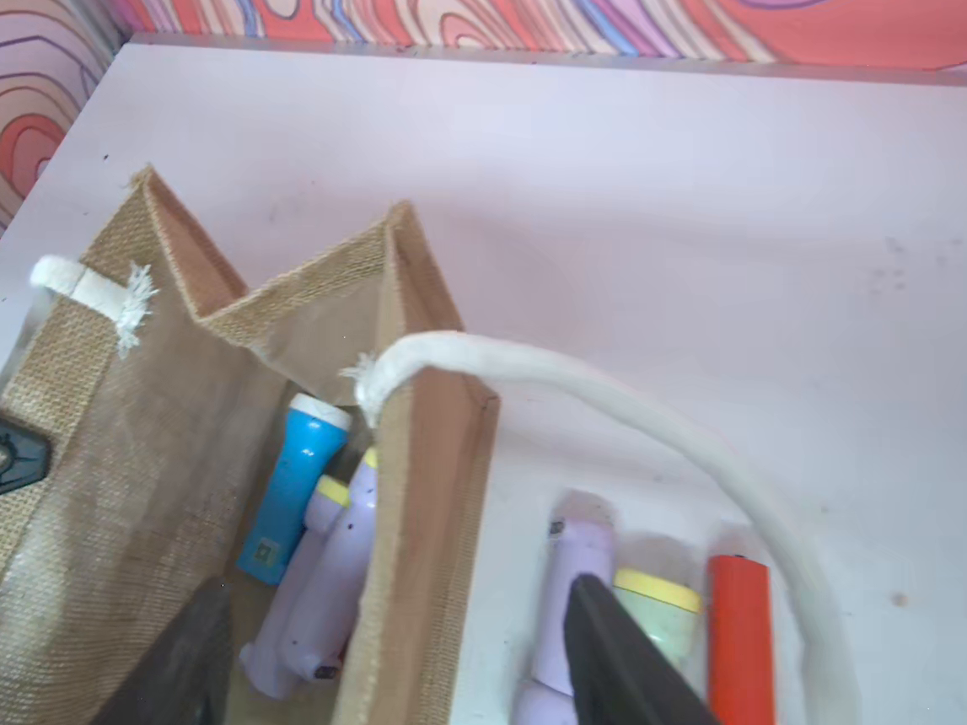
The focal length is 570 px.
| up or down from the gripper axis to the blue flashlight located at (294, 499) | down |
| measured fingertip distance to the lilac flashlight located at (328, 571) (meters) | 0.268 |
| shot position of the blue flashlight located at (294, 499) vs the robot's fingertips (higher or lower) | higher |
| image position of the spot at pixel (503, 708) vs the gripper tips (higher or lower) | lower |
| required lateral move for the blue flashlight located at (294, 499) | left |
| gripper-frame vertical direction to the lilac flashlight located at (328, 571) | down |
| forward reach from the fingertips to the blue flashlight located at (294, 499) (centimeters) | 22.4 |
